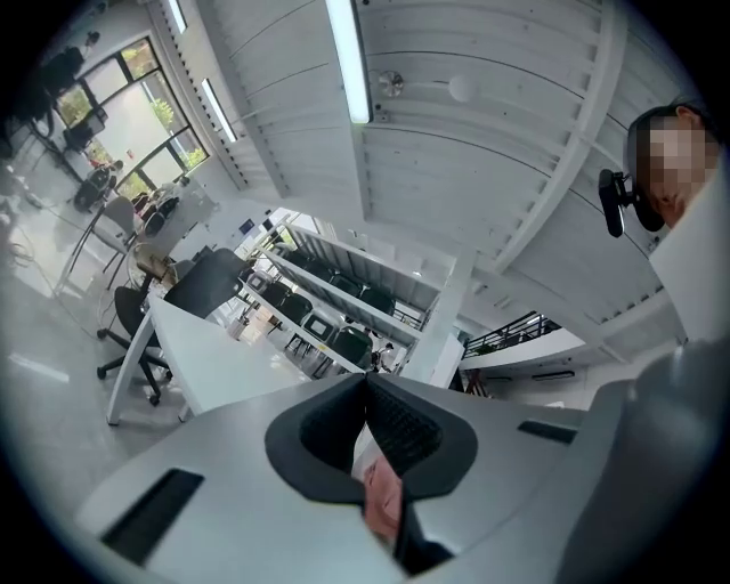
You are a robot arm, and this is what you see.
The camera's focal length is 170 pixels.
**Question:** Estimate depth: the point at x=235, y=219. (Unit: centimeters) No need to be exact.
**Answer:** 447 centimeters.

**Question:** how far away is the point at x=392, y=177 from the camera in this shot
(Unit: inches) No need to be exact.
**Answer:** 79 inches.

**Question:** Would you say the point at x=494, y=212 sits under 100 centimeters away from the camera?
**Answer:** No.

